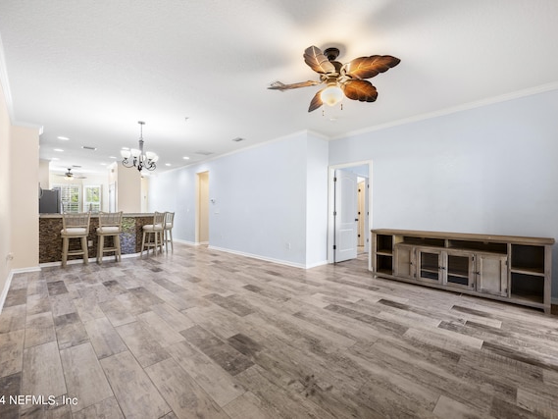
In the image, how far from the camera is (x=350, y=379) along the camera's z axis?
1.69 m

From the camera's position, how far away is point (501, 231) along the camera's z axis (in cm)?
336

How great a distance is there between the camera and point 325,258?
5.33 metres

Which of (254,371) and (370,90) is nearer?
(254,371)

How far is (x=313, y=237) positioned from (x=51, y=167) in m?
10.6

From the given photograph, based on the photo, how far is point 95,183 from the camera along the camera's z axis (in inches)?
455

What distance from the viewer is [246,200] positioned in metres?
6.25

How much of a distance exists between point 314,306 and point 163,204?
8742 millimetres

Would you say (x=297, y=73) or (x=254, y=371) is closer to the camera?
(x=254, y=371)

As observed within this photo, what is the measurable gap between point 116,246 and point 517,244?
22.4ft

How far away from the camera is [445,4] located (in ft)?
6.22

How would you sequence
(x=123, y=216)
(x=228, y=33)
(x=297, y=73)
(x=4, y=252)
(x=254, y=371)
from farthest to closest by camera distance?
(x=123, y=216)
(x=4, y=252)
(x=297, y=73)
(x=228, y=33)
(x=254, y=371)

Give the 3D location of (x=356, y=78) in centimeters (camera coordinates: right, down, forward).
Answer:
(78, -131, 256)

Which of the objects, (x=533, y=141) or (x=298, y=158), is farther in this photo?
(x=298, y=158)

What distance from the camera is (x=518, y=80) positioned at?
9.70 ft

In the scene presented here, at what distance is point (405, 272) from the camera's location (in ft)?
12.6

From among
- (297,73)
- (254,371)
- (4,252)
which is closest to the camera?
(254,371)

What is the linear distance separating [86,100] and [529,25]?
503 centimetres

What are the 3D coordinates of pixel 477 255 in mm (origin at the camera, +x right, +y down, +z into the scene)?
(2500, 581, 3180)

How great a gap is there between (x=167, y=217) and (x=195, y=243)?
1769 millimetres

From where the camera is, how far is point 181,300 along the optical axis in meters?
3.15

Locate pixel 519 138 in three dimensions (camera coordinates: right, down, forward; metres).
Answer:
(3.10, -0.91, 3.24)

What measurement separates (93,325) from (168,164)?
6.87 metres
